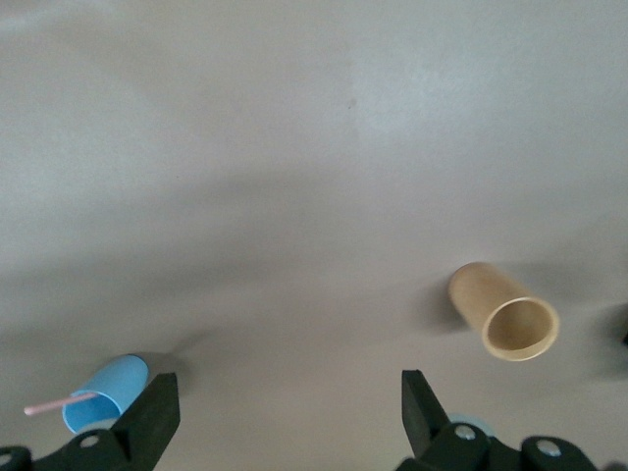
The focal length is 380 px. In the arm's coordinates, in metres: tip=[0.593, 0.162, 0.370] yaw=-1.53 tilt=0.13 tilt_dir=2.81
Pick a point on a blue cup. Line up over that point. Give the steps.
Blue cup: pixel (119, 383)
Going straight down, the gripper lands at: (318, 216)
Offset right in the image ≈ -0.269 m
Offset up in the image ≈ -0.213 m
Image right, in the arm's axes = (cos(yaw), sin(yaw)) = (cos(-1.53), sin(-1.53)) = (0.041, -0.999)
Image up, in the arm's axes = (-sin(yaw), cos(yaw)) = (0.999, 0.041)
Move = offset right * image right + offset up * image up = -0.269 * (0.041, -0.999) + (-0.213) * (0.999, 0.041) = (-0.224, 0.260) m
Target = tip + move = (0.593, 0.162) + (-0.224, 0.260) = (0.369, 0.422) m
Distance to move = sqrt((-0.224)^2 + 0.260^2) = 0.343 m
Lined up before the move (within 0.02 m)? 0.343 >= 0.02, so no
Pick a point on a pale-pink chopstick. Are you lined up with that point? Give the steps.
Pale-pink chopstick: pixel (83, 397)
Going straight down, the gripper lands at: (318, 216)
Offset right in the image ≈ -0.291 m
Offset up in the image ≈ -0.207 m
Image right, in the arm's axes = (cos(yaw), sin(yaw)) = (cos(-1.53), sin(-1.53)) = (0.041, -0.999)
Image up, in the arm's axes = (-sin(yaw), cos(yaw)) = (0.999, 0.041)
Move = offset right * image right + offset up * image up = -0.291 * (0.041, -0.999) + (-0.207) * (0.999, 0.041) = (-0.219, 0.282) m
Target = tip + move = (0.593, 0.162) + (-0.219, 0.282) = (0.374, 0.444) m
Distance to move = sqrt((-0.219)^2 + 0.282^2) = 0.357 m
Lined up (within 0.02 m)? 0.357 >= 0.02, so no
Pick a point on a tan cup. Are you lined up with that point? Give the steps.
Tan cup: pixel (517, 324)
Going straight down, the gripper lands at: (318, 216)
Offset right in the image ≈ 0.252 m
Offset up in the image ≈ -0.126 m
Image right, in the arm's axes = (cos(yaw), sin(yaw)) = (cos(-1.53), sin(-1.53)) = (0.041, -0.999)
Image up, in the arm's axes = (-sin(yaw), cos(yaw)) = (0.999, 0.041)
Move = offset right * image right + offset up * image up = 0.252 * (0.041, -0.999) + (-0.126) * (0.999, 0.041) = (-0.116, -0.257) m
Target = tip + move = (0.593, 0.162) + (-0.116, -0.257) = (0.477, -0.095) m
Distance to move = sqrt((-0.116)^2 + (-0.257)^2) = 0.282 m
Lined up (within 0.02 m)? 0.282 >= 0.02, so no
